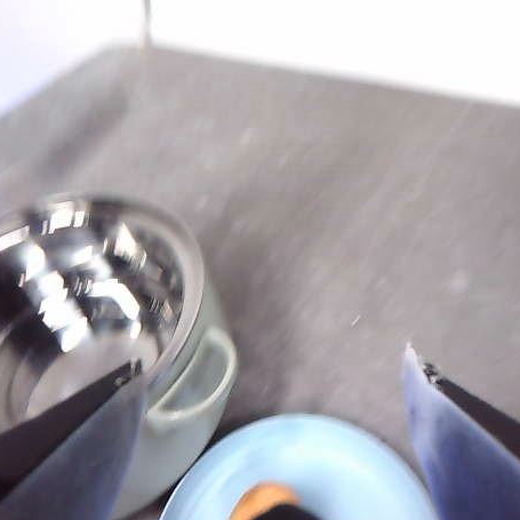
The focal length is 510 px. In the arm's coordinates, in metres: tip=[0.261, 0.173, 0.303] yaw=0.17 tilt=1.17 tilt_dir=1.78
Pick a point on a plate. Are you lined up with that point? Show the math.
Plate: pixel (350, 480)
Where the gripper would land if it went straight down: below the image
Error right in the image ≈ 0.037 m
Error up in the image ≈ 0.093 m
Image right, in the arm's axes = (cos(yaw), sin(yaw)) = (cos(0.17), sin(0.17)) = (0.986, 0.169)
Image up, in the arm's axes = (-sin(yaw), cos(yaw)) = (-0.169, 0.986)
Move = error right · image right + error up · image up = 0.037 · (0.986, 0.169) + 0.093 · (-0.169, 0.986) = (0.021, 0.098) m
New position = tip + move = (0.261, 0.173) + (0.021, 0.098) = (0.282, 0.271) m
Distance to move = √(0.021² + 0.098²) = 0.100 m
Lined up (within 0.02 m)? 0.100 ≥ 0.02, so no
